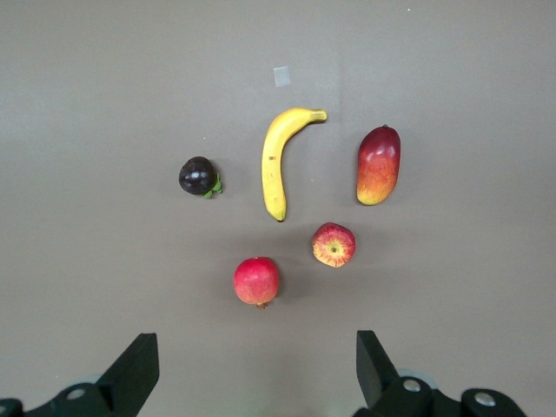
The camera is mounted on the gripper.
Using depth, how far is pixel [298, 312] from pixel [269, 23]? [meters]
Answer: Straight line: 0.489 meters.
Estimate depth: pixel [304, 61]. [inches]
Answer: About 20.9 inches.
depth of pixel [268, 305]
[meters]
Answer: Roughly 0.615 meters from the viewpoint.
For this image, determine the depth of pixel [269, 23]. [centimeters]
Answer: Depth: 52.5 centimeters.
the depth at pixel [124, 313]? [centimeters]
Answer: Around 64.4 centimeters.
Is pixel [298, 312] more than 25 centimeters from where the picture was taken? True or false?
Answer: true
